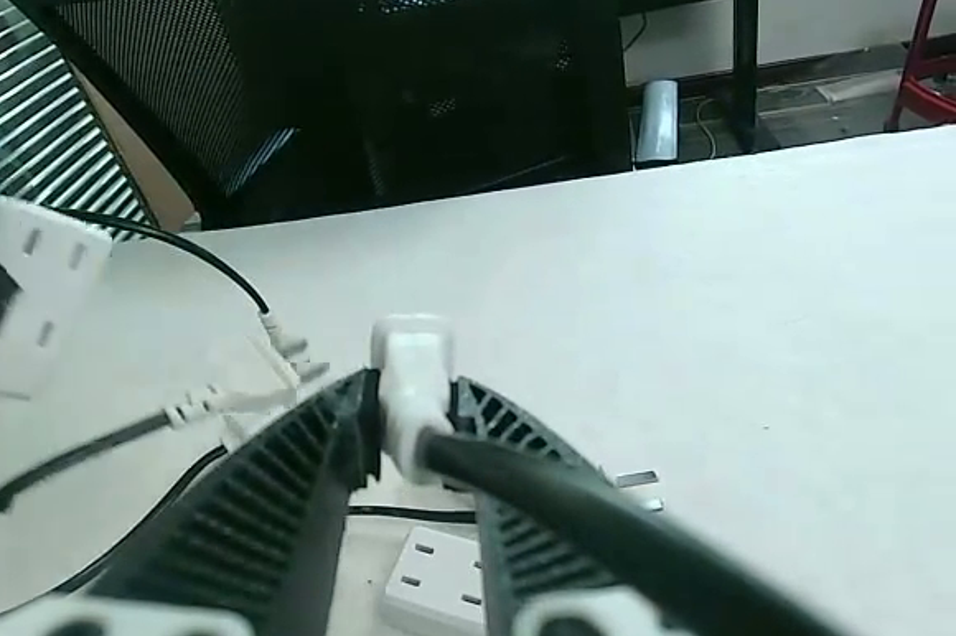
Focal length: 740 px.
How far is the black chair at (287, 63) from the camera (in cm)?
61.2
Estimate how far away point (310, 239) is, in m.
0.492
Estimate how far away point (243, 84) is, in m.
0.629
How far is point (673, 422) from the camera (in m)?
0.307
